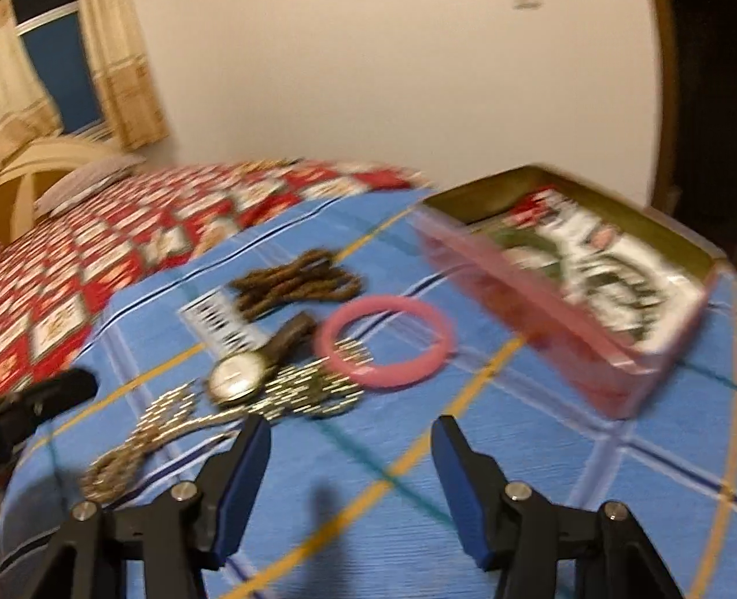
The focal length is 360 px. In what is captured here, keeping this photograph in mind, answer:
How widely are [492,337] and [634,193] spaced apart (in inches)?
46.69

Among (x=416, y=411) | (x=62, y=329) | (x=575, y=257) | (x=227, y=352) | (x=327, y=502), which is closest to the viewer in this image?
(x=327, y=502)

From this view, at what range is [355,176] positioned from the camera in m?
0.52

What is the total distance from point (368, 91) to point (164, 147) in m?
1.38

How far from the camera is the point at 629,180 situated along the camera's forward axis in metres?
0.92

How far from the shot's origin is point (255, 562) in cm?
10.8

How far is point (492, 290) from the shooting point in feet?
0.67

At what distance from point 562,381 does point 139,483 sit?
0.23 metres

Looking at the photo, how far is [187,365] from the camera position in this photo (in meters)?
0.21

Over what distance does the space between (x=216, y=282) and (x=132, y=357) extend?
0.09 m

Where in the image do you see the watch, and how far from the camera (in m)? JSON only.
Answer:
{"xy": [241, 375], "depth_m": 0.186}

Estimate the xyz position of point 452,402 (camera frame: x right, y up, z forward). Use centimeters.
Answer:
(4.2, -5.0, 16.5)

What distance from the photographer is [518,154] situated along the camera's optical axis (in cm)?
114.5

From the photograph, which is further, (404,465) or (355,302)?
(355,302)

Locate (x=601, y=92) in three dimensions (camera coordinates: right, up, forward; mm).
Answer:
(755, 683, 814)

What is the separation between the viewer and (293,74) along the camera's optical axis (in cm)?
147.2

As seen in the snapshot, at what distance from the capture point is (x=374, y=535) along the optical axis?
117 mm

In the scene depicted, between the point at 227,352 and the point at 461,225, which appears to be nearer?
the point at 227,352
